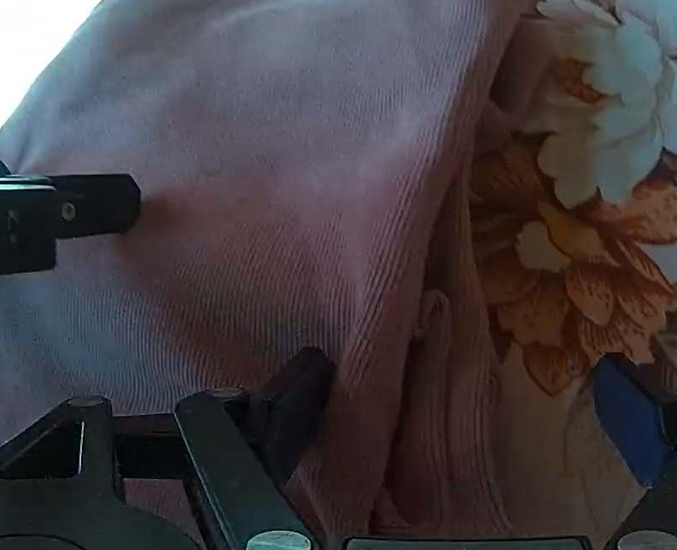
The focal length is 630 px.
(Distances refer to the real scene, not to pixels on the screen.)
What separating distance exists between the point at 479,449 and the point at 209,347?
0.070 metres

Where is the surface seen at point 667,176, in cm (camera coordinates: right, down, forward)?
(11.0, -3.2, 19.0)

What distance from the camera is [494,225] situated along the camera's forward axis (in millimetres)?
205

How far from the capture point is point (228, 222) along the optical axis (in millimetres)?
163

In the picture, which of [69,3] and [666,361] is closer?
[666,361]

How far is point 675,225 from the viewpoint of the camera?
17.8 centimetres

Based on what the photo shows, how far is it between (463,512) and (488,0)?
6.60 inches

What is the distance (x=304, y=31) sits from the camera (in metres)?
0.231

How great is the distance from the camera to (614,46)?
0.788 ft

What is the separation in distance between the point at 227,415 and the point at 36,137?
0.196 meters

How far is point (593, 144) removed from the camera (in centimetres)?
21.1

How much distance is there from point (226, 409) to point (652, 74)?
21.6 cm

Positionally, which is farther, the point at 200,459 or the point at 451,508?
the point at 451,508

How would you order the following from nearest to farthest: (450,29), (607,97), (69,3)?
(450,29) < (607,97) < (69,3)

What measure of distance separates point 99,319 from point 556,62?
0.668 feet

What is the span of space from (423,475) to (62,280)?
4.40 inches

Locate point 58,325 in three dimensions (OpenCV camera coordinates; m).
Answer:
(-0.079, 0.015, 0.164)

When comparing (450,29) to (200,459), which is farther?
(450,29)

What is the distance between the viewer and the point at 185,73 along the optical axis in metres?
0.235

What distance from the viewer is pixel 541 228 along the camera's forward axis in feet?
0.648

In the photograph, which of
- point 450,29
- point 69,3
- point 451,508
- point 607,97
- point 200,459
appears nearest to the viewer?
point 200,459

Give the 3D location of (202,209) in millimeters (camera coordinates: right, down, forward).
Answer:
(-38, -17, 170)

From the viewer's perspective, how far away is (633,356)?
0.522ft
